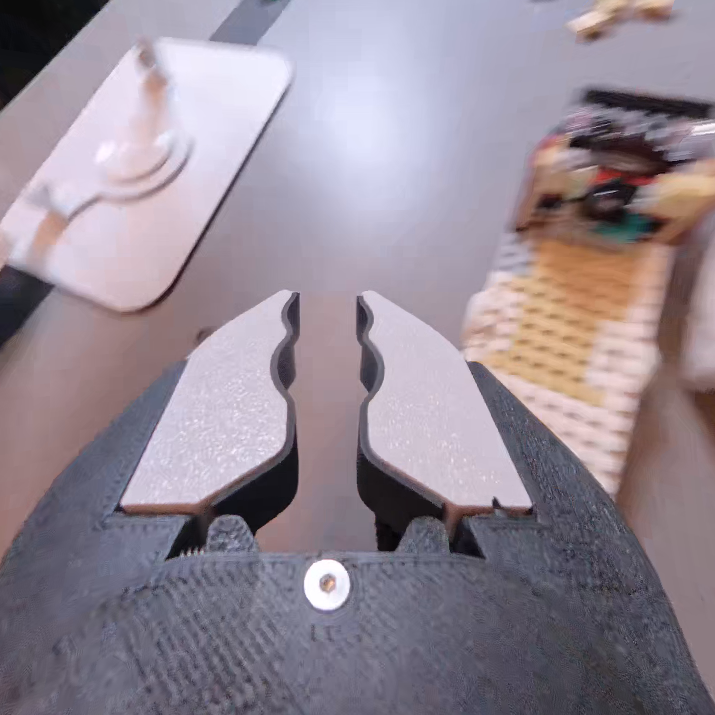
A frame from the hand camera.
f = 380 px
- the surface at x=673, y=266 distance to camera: 0.195 metres
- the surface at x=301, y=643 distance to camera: 0.048 metres
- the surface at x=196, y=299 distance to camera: 0.228 metres
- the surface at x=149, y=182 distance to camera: 0.248 metres
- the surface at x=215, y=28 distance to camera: 0.293 metres
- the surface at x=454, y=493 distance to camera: 0.069 metres
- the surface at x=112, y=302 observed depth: 0.231 metres
